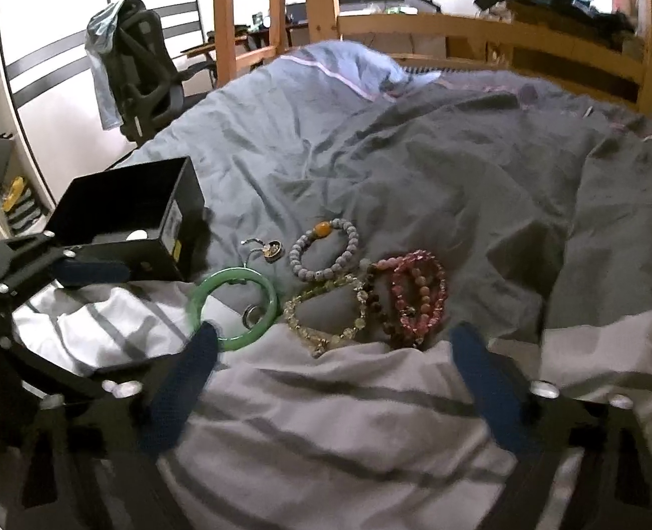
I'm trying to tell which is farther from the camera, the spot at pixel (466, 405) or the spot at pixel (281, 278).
the spot at pixel (281, 278)
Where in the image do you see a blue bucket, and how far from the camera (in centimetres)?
not in view
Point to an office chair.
(142, 66)
